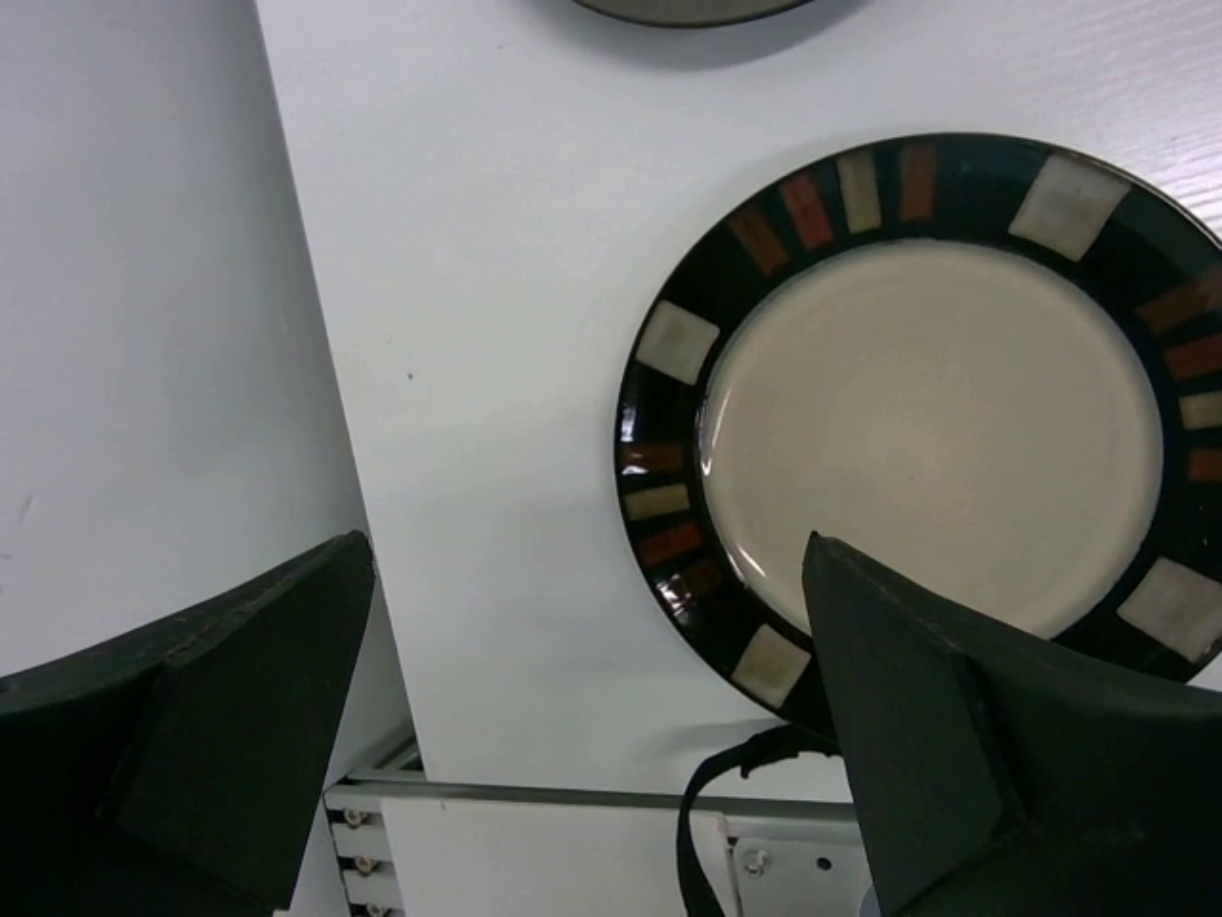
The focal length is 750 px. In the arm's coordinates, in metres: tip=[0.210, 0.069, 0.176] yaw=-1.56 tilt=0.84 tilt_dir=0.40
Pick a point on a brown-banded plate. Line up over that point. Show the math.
Brown-banded plate: pixel (936, 409)
Spot straight below the gripper: (761, 462)
Gap right in the picture ≈ 0.064 m
Gap up in the picture ≈ 0.021 m
Picture right, in the arm's axes = (cos(yaw), sin(yaw)) = (cos(-1.56), sin(-1.56)) = (0.011, -1.000)
Picture up, in the arm's axes = (-sin(yaw), cos(yaw)) = (1.000, 0.011)
Move = gap right × picture right + gap up × picture up = 0.064 × (0.011, -1.000) + 0.021 × (1.000, 0.011) = (0.022, -0.064) m
New position = tip + move = (0.210, 0.069) + (0.022, -0.064) = (0.232, 0.005) m
Distance to move = √(0.022² + (-0.064)²) = 0.068 m
Lined up before the move (within 0.02 m)? 0.068 ≥ 0.02, so no
